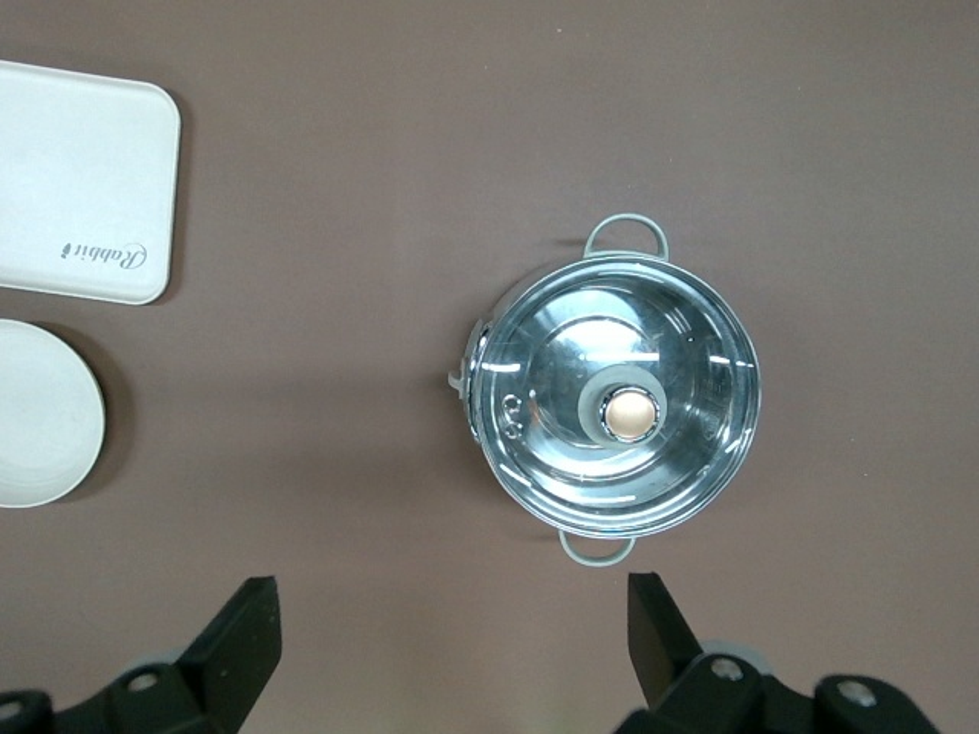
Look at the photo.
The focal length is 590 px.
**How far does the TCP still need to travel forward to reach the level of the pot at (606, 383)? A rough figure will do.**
It's 0.30 metres.

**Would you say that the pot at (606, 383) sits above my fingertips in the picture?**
Yes.

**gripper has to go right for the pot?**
yes

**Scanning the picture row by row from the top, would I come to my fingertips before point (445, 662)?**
Yes.

